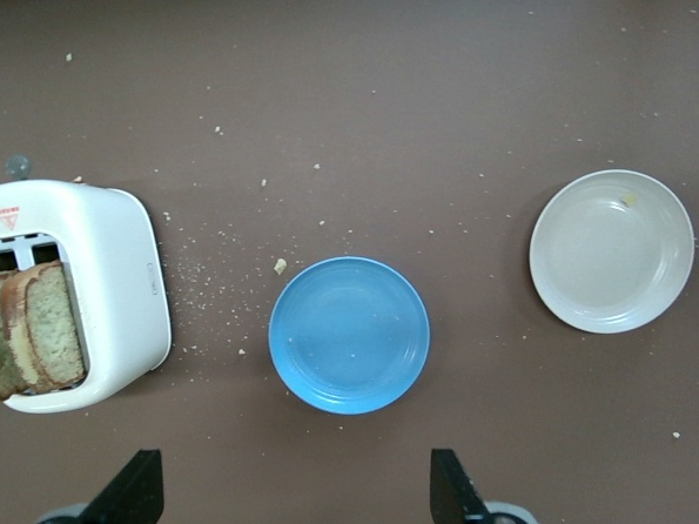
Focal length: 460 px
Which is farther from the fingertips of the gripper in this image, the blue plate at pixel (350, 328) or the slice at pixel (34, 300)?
blue plate
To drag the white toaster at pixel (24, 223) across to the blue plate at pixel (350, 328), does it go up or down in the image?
down
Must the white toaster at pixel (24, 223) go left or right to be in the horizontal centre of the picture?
right
